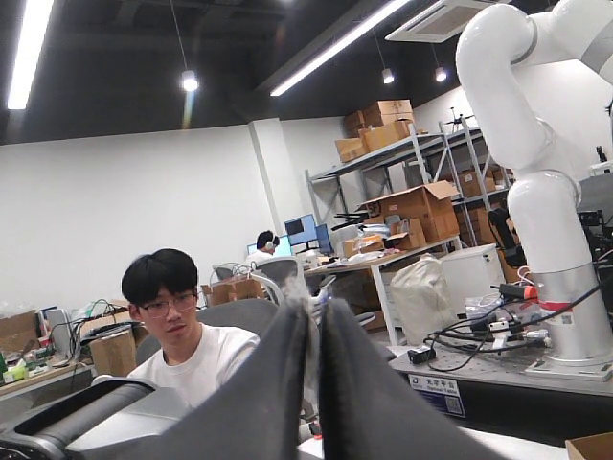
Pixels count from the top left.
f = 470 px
distance from camera to point (555, 77):
5.1 meters
point (588, 144) range from camera:
4.9 meters
sensor-to-point (128, 43) distance:
4.5 meters
point (197, 241) to point (432, 163) straight line:
2.8 meters
